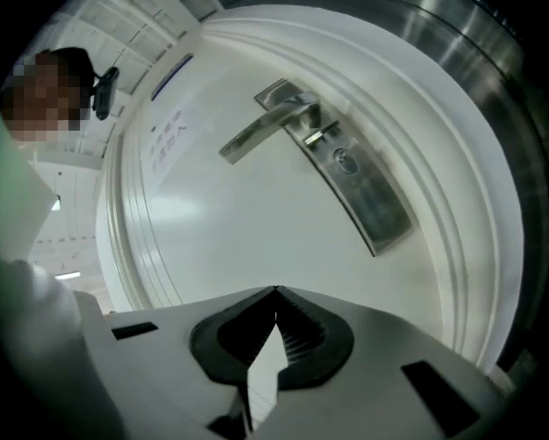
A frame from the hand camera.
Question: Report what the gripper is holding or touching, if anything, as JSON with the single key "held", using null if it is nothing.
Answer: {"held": null}

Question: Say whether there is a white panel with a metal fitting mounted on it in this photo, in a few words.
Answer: Yes, there is.

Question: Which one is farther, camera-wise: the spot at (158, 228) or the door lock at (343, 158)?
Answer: spot at (158, 228)

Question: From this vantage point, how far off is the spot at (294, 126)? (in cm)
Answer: 17.4

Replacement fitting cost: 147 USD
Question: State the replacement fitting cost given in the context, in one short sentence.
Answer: The replacement fitting costs 147 USD.

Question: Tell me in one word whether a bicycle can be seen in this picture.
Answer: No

